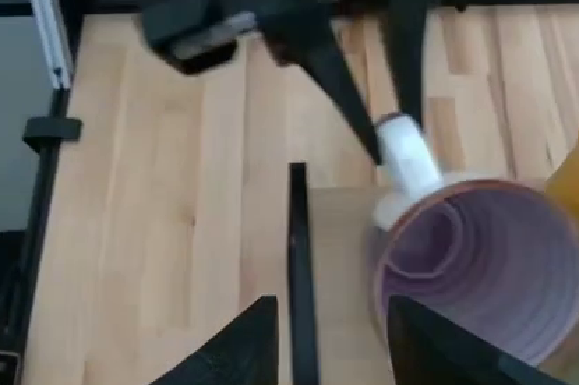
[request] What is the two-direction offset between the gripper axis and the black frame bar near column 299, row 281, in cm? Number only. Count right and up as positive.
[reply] [-0.9, -5.5]
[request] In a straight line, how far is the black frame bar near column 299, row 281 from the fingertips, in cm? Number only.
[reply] 13.8
